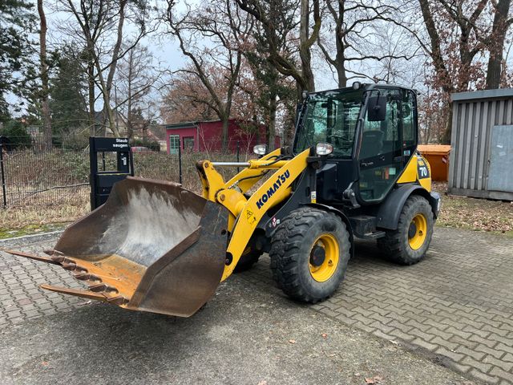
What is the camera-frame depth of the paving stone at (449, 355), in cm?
324.6
